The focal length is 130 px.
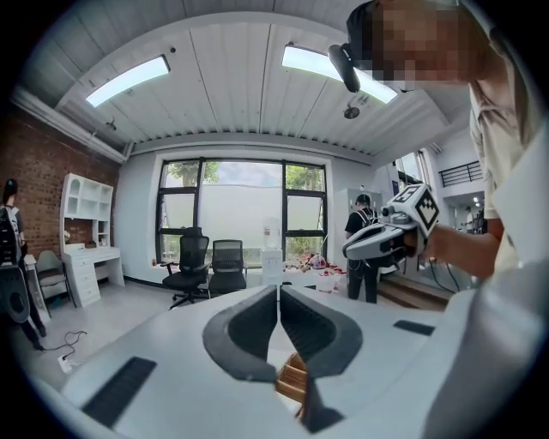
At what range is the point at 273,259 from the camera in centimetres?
194.4

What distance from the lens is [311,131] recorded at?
6.879 ft

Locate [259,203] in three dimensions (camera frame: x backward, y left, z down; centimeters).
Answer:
(-256.1, 34.3, -36.0)

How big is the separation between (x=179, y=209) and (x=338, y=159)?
141.39 inches

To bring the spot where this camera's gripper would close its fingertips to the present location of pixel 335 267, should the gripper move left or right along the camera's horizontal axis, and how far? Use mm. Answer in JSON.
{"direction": "right", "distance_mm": 1037}

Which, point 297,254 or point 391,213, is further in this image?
point 297,254

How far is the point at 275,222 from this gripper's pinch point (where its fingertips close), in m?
1.910

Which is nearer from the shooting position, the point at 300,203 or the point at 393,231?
the point at 393,231

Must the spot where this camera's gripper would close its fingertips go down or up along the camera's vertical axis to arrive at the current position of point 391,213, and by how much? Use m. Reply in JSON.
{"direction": "up", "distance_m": 0.068}

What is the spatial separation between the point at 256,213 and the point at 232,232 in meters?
0.612

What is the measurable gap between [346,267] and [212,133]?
11.073 ft

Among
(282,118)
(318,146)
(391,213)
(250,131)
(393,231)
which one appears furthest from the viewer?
(318,146)

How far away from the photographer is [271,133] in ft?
7.168

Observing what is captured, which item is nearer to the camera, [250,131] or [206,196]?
[250,131]

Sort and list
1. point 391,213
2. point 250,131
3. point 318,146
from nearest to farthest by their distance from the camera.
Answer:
point 391,213
point 250,131
point 318,146

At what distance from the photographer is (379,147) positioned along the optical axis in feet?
7.299

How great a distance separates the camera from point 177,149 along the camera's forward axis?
2.014 meters

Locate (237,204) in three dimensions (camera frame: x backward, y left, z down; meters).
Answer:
(-2.488, 0.780, -0.339)

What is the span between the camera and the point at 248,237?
2.492 meters

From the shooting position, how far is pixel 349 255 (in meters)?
0.198

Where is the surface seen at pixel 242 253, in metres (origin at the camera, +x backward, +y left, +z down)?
(-2.040, 0.558, 0.518)

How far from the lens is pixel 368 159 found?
263.5 cm

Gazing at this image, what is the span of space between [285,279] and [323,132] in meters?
2.814

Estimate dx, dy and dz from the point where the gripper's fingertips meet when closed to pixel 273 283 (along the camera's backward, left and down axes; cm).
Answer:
(-180.4, 6.2, 91.4)

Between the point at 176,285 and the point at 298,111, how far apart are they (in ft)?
9.783

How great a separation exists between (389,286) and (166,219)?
461.4 centimetres

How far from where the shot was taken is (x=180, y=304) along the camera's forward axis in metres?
1.498
